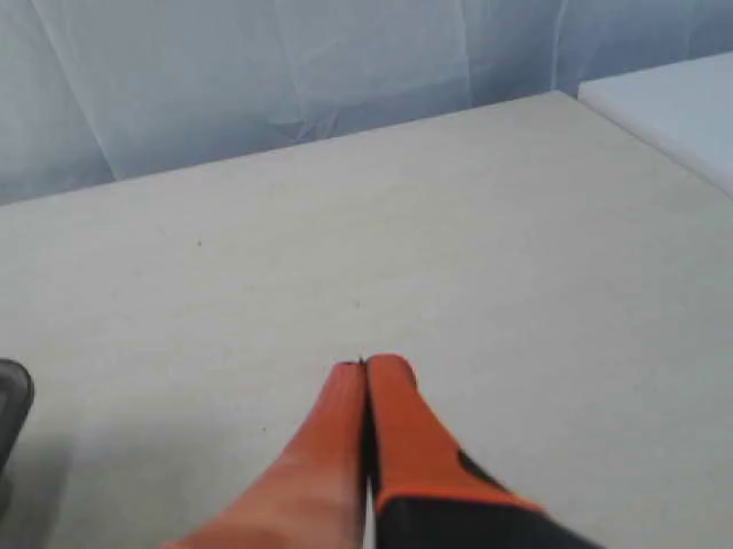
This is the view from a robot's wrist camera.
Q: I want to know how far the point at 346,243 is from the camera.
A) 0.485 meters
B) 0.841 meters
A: A
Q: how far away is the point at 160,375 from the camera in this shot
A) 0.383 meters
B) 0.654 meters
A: A
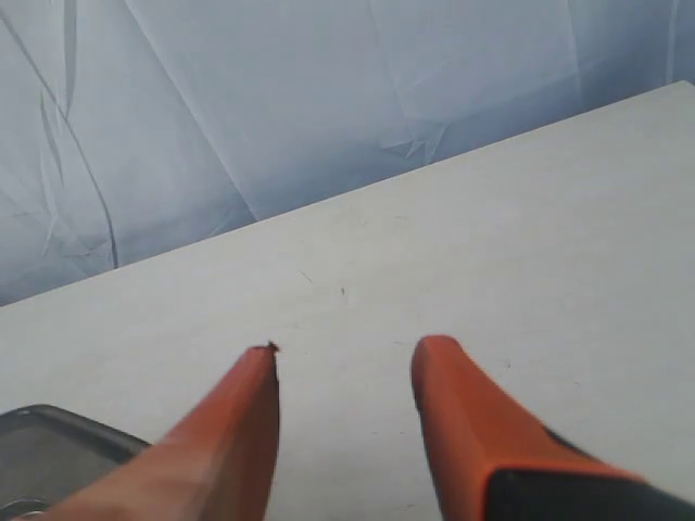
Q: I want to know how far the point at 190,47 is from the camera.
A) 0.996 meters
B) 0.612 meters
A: B
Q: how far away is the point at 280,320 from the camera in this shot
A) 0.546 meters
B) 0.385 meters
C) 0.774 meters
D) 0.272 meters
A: A
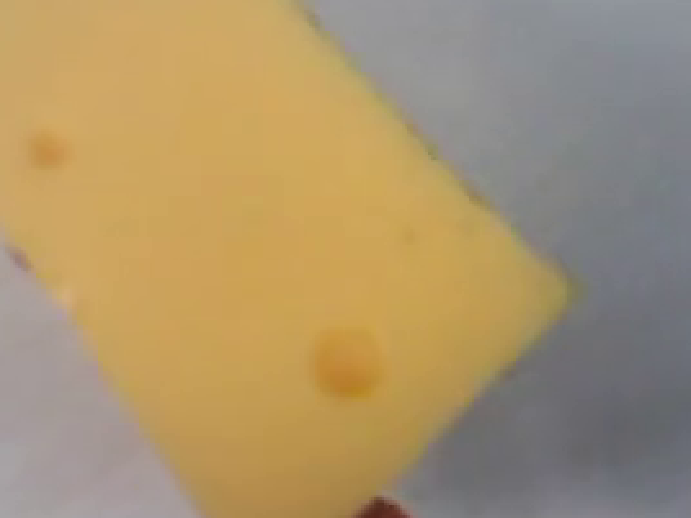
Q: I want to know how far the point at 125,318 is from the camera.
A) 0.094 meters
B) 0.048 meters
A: A
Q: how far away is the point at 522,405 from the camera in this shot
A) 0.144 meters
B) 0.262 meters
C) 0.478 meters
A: A
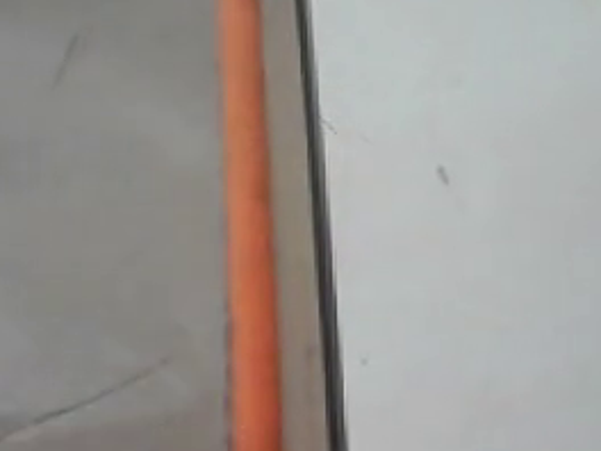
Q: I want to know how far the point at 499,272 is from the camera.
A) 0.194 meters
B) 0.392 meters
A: B
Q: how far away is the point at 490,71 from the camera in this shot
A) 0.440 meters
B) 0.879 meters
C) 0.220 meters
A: A
